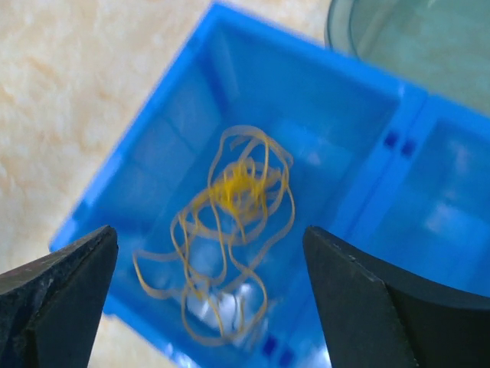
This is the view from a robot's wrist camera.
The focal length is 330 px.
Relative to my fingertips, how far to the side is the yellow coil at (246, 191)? right by 28 millimetres
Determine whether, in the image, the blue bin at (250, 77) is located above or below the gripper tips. above
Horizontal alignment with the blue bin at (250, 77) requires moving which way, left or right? right
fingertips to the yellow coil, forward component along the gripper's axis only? 113 millimetres
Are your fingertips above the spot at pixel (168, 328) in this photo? yes
